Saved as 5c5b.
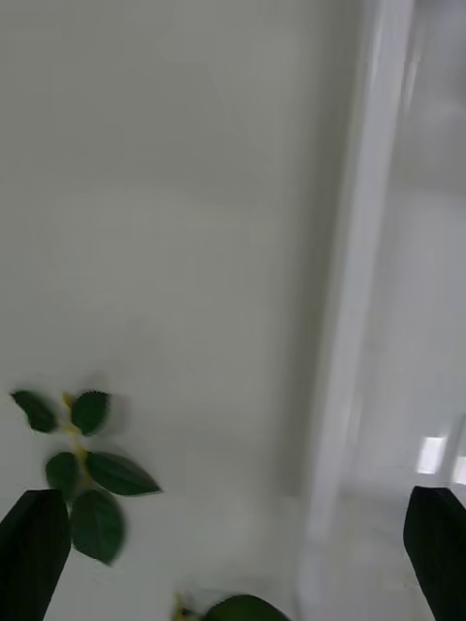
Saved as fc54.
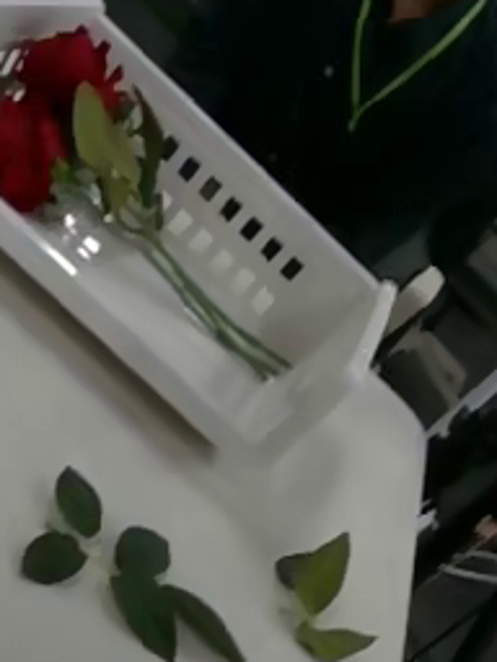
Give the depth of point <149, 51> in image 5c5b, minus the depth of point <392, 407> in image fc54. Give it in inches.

-35.1 inches.

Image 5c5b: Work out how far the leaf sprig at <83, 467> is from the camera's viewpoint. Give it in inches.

11.1 inches.

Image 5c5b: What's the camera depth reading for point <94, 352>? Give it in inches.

10.2 inches.

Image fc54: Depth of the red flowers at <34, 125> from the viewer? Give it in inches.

30.6 inches.

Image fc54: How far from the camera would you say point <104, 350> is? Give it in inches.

29.4 inches.

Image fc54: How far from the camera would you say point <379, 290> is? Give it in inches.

35.3 inches.

